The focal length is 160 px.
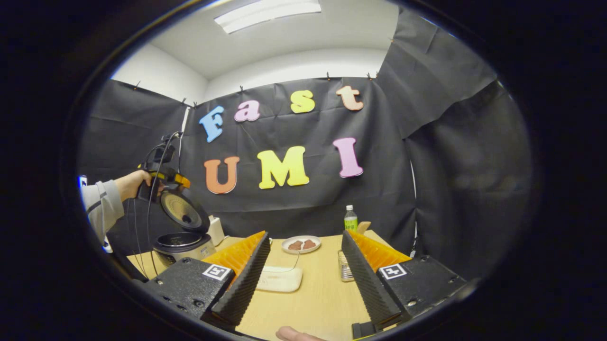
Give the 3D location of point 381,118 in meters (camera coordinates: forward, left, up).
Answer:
(1.001, -0.613, 0.498)

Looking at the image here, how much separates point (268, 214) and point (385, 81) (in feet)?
5.124

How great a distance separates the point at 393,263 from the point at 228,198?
1.108m

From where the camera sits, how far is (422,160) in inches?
30.11

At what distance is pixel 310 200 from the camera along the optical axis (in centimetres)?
100.6

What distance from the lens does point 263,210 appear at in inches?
39.82

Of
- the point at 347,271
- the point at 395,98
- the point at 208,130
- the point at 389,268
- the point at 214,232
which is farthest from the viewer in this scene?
the point at 208,130

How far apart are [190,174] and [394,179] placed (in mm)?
1517

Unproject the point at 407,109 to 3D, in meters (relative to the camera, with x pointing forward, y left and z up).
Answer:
(0.787, -0.730, 0.519)

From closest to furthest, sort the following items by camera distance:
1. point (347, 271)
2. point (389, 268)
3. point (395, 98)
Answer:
point (389, 268), point (347, 271), point (395, 98)

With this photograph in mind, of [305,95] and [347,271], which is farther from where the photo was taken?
[305,95]

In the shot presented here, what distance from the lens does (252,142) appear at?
1108mm

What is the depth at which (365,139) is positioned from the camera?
1.009 meters

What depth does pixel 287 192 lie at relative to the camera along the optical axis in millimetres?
1041

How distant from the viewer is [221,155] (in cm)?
106.6

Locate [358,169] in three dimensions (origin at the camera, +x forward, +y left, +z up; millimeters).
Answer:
(985, -375, 38)

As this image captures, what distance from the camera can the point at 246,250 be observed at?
0.344 ft

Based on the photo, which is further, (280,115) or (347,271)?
(280,115)

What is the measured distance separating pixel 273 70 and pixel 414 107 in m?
1.681

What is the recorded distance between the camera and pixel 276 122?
1.126m

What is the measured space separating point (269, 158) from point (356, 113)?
2.581 ft

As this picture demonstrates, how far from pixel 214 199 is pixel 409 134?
1494mm

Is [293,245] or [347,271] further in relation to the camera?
[293,245]
